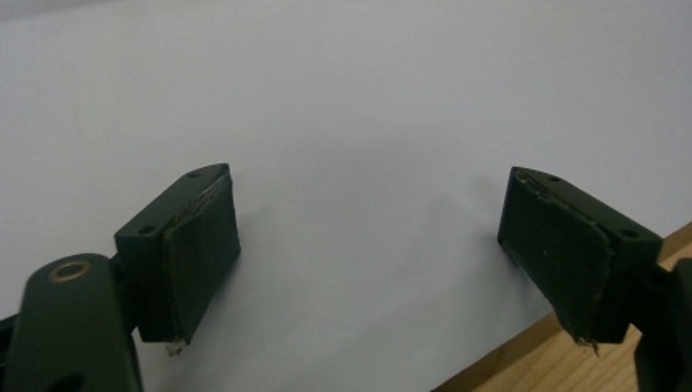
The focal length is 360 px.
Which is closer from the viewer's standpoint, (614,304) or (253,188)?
(614,304)

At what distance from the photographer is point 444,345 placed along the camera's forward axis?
0.294 feet

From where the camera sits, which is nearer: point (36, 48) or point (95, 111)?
point (95, 111)

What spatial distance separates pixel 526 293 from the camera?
0.306 feet

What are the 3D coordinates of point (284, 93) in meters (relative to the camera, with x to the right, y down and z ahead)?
(-0.024, -0.041, 0.141)

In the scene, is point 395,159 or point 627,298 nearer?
point 627,298

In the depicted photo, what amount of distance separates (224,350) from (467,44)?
15.6 cm

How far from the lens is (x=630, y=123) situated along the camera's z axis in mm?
136

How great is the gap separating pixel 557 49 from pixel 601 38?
2.7 cm

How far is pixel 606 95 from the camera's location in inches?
5.68

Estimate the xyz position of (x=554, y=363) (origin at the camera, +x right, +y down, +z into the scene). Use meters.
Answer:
(0.059, 0.047, 0.100)

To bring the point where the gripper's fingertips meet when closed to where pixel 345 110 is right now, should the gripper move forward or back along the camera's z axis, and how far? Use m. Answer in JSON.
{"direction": "forward", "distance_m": 0.028}

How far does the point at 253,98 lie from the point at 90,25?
9.8cm

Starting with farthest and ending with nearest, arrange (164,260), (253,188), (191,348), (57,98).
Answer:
(57,98) → (253,188) → (191,348) → (164,260)

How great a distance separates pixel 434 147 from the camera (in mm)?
126

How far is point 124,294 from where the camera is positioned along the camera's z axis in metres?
0.06

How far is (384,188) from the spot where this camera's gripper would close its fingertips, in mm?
12

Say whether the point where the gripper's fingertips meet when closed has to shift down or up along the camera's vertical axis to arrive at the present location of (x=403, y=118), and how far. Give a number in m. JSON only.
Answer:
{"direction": "up", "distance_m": 0.025}

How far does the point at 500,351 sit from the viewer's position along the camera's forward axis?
9.2 cm

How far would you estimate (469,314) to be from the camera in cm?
9.4

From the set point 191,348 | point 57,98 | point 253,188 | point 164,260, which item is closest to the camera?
point 164,260

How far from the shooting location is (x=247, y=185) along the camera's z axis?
116 mm

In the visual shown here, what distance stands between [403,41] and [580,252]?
12.6 cm

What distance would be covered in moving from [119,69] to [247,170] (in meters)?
0.08

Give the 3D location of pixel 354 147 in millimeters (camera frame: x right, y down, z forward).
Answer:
(3, -17, 125)

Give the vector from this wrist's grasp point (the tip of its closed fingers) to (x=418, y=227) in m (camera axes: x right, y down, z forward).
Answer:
(0.017, 0.014, 0.001)
